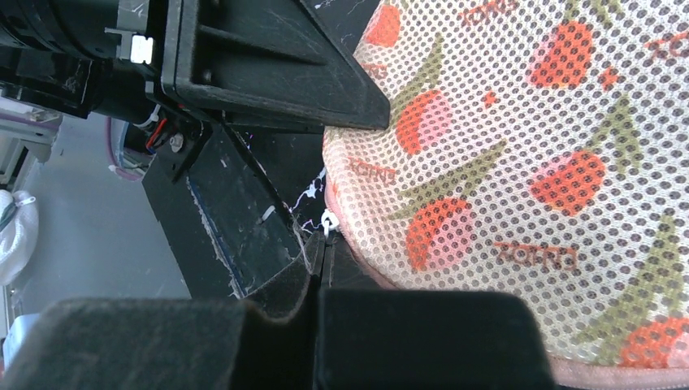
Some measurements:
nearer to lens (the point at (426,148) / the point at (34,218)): the point at (426,148)
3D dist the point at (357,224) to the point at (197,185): 24.7 centimetres
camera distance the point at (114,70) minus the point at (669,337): 23.1 centimetres
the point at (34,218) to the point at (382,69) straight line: 63.8 centimetres
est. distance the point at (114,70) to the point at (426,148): 31.9 centimetres
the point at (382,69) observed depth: 15.7 centimetres
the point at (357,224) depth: 12.6 centimetres
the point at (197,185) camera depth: 32.7 centimetres
